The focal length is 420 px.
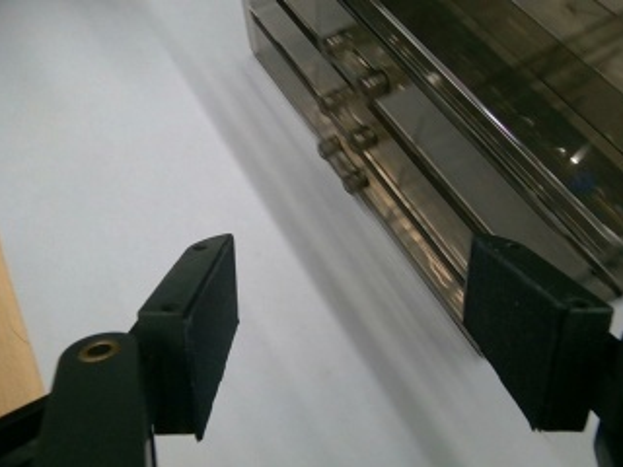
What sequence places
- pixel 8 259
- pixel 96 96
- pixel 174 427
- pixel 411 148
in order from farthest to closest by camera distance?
pixel 96 96 > pixel 8 259 > pixel 411 148 > pixel 174 427

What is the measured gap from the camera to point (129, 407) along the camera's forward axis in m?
0.05

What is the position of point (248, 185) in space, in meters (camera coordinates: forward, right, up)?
(0.245, -0.036, 0.027)

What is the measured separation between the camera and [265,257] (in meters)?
0.23

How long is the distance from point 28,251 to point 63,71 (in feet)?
0.43

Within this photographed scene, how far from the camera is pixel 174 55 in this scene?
0.29 meters

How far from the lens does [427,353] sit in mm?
203

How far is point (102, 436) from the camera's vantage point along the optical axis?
0.164 feet

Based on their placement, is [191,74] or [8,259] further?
[191,74]

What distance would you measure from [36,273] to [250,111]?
0.498ft

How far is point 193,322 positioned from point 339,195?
0.18m

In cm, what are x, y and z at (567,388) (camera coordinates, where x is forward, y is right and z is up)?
(7.0, 4.3, -2.6)

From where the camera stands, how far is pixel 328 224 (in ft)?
0.77

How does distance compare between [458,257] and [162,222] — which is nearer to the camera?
[458,257]

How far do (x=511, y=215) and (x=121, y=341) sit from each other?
0.12 m

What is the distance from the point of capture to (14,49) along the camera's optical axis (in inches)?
11.53

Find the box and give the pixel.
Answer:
(526, 125)

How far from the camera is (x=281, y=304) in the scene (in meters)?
0.22
